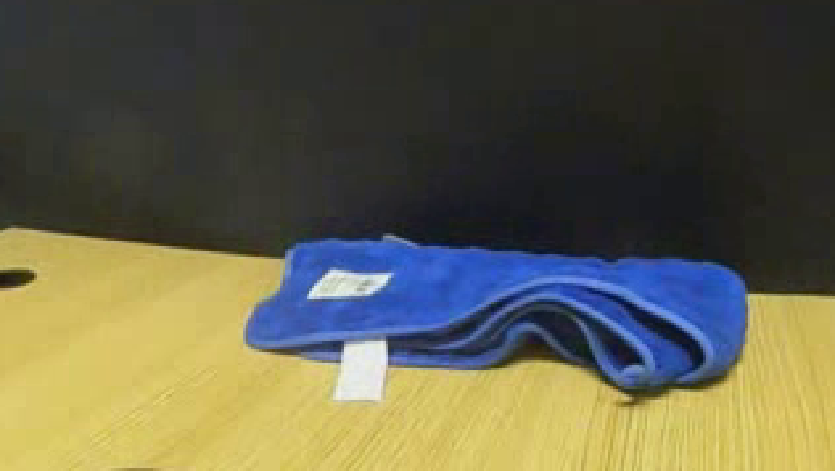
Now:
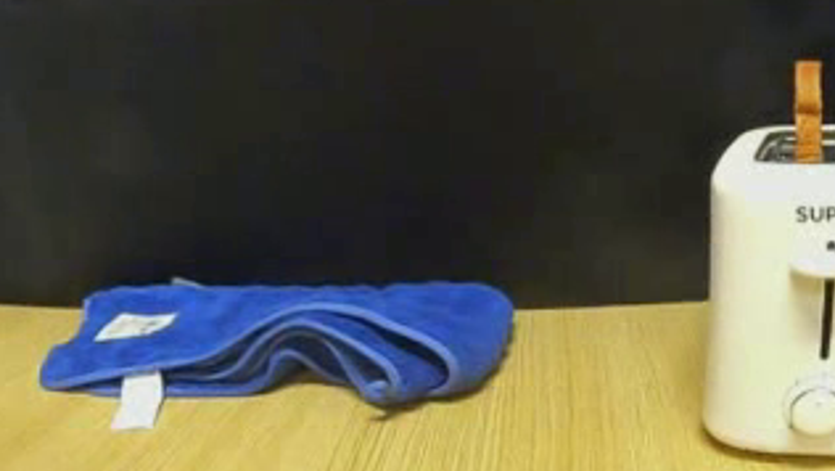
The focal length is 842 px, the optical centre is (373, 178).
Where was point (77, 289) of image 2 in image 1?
[281, 239]
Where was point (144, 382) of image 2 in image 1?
[367, 349]
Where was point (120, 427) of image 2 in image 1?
[343, 398]
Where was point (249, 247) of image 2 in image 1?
[469, 206]
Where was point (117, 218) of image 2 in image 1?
[330, 165]
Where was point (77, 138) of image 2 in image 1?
[298, 82]
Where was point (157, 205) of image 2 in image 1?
[381, 158]
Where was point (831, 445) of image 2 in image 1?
out of view
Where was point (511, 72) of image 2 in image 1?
[782, 47]
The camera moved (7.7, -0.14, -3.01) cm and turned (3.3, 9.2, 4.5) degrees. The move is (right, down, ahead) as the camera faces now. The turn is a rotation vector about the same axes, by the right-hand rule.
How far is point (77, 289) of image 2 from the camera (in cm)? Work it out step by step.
Same point in image 1: (281, 239)
Lens distortion: too large to triangulate
Depth by eye ≈ 70.3 cm
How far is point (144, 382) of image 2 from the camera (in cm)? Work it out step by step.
Same point in image 1: (367, 349)
Lens distortion: too large to triangulate
Depth by eye ≈ 53.5 cm
